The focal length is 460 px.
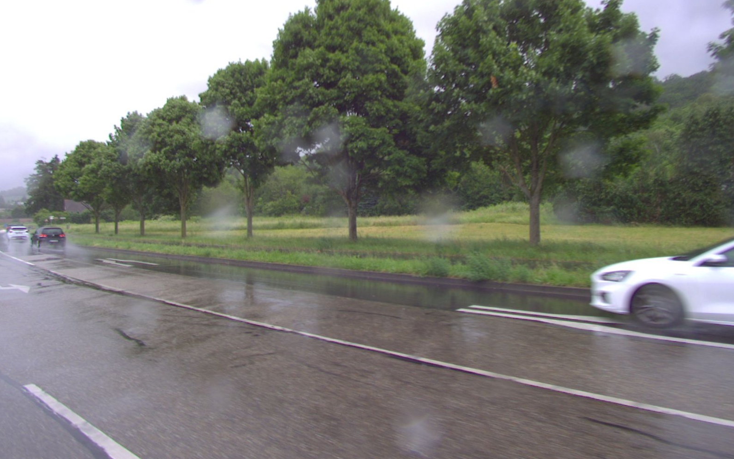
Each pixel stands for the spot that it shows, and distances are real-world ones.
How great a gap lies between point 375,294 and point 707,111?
1525 inches

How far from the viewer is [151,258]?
78.7 feet

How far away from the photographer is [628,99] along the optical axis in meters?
15.5

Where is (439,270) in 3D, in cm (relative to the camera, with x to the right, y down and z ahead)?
(191, 106, 1258)

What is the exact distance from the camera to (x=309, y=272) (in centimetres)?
1557

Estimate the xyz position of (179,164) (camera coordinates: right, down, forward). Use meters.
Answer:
(-14.16, -4.77, 33.80)

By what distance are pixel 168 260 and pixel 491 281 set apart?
16955 mm

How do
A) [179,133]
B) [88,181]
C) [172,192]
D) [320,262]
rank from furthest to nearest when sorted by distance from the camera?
[88,181], [172,192], [179,133], [320,262]

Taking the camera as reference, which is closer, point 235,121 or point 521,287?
point 521,287

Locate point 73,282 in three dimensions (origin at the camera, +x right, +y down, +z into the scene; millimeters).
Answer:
(-7977, 1406, 12049)

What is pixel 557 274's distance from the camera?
11236 mm

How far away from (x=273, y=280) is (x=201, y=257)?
4.81 meters

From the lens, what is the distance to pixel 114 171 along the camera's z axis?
39.9 meters

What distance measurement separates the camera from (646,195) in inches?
1629

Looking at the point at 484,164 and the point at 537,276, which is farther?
the point at 484,164

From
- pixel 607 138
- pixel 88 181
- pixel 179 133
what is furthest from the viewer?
pixel 88 181

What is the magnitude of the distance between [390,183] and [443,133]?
4.81 m

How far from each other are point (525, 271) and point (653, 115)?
9.27m

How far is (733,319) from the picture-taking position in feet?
21.3

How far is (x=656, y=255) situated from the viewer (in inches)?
576

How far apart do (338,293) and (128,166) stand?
110 ft

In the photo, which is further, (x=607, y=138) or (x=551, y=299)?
(x=607, y=138)

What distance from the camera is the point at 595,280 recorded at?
416 inches
